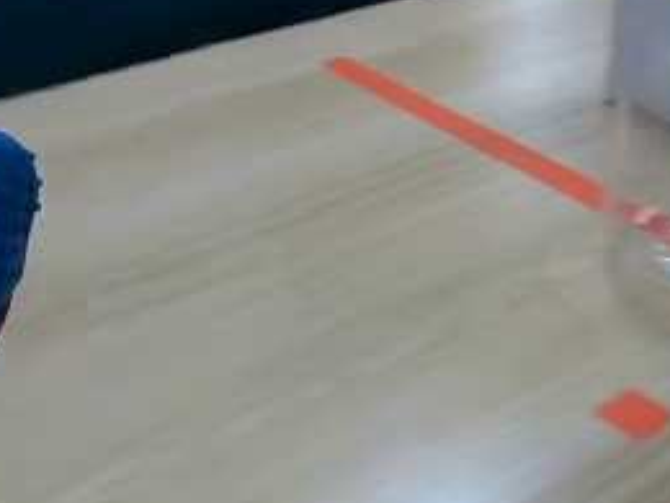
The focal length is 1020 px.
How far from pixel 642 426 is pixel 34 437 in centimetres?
19.5

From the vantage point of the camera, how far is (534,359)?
35.7 cm

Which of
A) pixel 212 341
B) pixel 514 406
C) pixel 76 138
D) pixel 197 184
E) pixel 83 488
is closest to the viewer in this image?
pixel 83 488

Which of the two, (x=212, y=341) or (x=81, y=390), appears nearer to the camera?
(x=81, y=390)

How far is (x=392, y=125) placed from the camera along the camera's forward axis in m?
0.527

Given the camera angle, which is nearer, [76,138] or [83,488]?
[83,488]

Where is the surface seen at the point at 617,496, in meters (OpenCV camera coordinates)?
(0.083, 0.072, 0.302)

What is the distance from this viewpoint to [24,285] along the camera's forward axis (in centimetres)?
40.4

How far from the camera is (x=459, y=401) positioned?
34.1 cm

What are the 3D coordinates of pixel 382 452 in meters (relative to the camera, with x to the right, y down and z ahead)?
(0.015, 0.062, 0.321)

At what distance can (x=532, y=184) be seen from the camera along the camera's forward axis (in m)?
0.470

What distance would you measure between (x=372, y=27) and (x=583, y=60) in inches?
5.57

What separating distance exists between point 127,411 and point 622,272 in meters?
0.200

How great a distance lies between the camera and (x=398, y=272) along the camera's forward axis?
409mm

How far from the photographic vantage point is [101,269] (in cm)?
41.3

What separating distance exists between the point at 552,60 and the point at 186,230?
0.275 metres

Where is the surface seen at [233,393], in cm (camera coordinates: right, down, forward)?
(-3.4, 4.7, 34.6)

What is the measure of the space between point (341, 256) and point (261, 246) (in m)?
0.034

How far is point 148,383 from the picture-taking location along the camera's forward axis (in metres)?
0.352

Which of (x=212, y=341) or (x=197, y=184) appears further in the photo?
(x=197, y=184)

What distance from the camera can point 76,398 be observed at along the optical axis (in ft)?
1.130

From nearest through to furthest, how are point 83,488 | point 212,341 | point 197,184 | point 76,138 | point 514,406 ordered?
point 83,488, point 514,406, point 212,341, point 197,184, point 76,138

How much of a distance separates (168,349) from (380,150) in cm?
17.9
